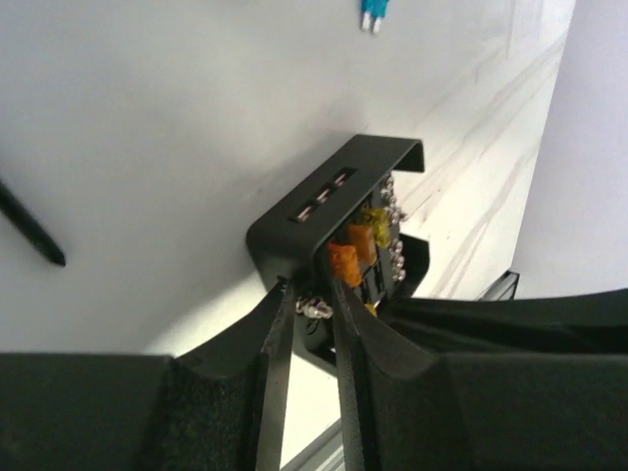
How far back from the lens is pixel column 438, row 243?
0.337 m
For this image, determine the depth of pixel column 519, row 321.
0.130 m
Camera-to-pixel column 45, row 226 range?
0.096 m
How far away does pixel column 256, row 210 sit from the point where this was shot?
0.154 m
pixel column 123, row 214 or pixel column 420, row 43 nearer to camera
Pixel column 123, row 214
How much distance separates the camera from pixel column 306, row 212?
0.152 m
